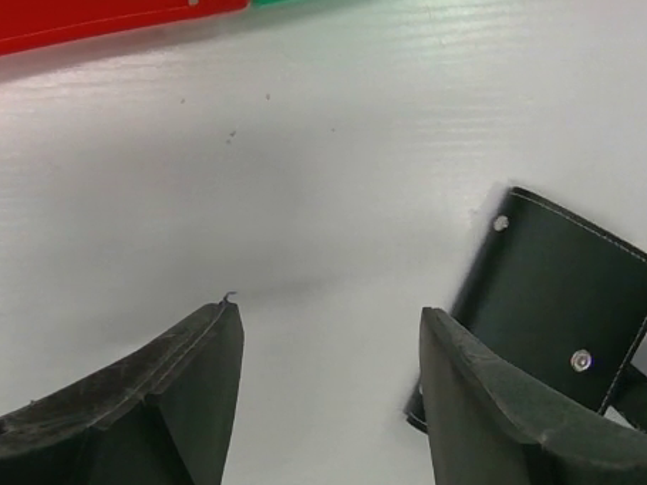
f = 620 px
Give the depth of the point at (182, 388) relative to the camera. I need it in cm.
10.1cm.
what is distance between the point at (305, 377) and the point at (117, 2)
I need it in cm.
14.3cm.
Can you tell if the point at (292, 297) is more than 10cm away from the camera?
Yes.
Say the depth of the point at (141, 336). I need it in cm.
20.9cm.
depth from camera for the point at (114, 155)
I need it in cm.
19.5cm.
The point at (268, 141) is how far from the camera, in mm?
211mm.
